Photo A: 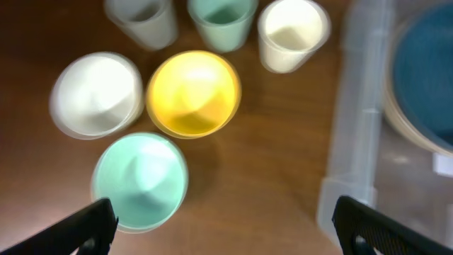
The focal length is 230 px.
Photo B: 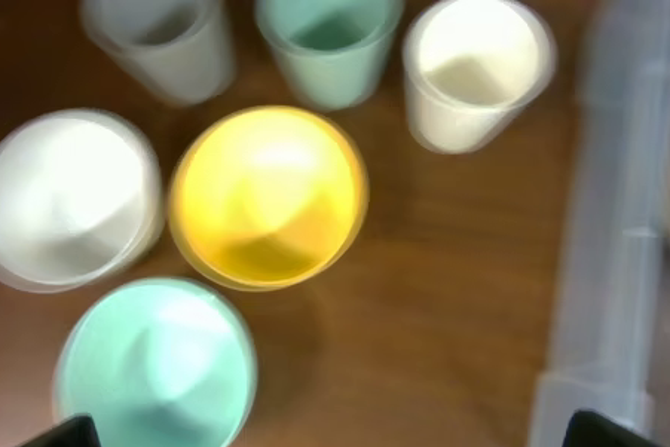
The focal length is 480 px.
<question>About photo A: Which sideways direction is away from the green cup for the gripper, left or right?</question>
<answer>right</answer>
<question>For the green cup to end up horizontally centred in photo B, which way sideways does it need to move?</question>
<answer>right</answer>
